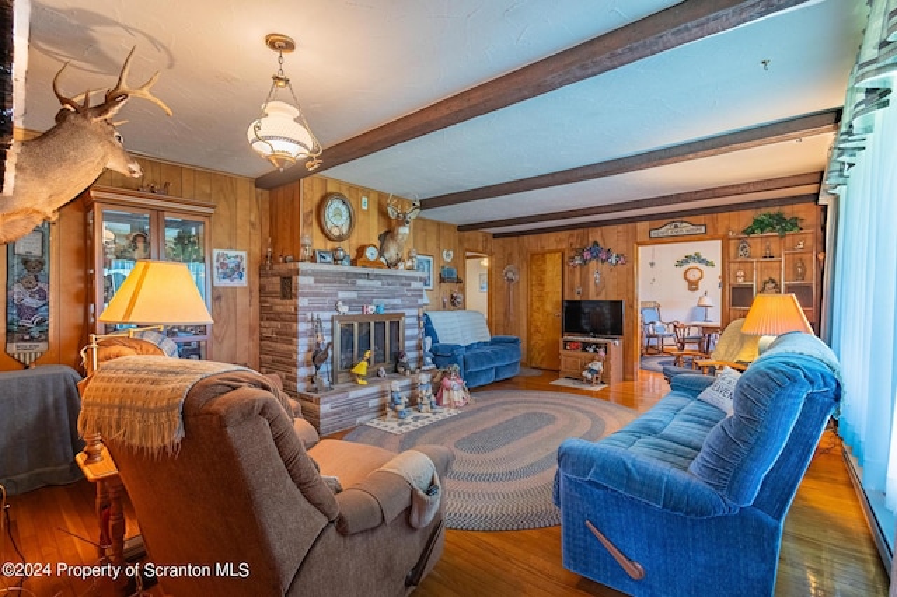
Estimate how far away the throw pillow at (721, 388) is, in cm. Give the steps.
Edges: (734, 368), (713, 406)
Actual size ≈ 29.4 cm
Size in the image = √((734 - 713)² + (406 - 368)²) = 43 px
Focal length ≈ 400 px
Depth = focal length · actual size / size in the image = 400 · 29.4 / 43 = 273.5 cm
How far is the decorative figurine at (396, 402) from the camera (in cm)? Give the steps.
Edges: (397, 381), (397, 419)
Actual size ≈ 40.2 cm
Size in the image = 419 - 381 = 38 px
Depth = focal length · actual size / size in the image = 400 · 40.2 / 38 = 423.2 cm
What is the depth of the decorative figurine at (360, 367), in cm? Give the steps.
Edges: (365, 350), (360, 385)
Actual size ≈ 36.9 cm
Size in the image = √((365 - 360)² + (385 - 350)²) = 35 px
Depth = focal length · actual size / size in the image = 400 · 36.9 / 35 = 421.7 cm
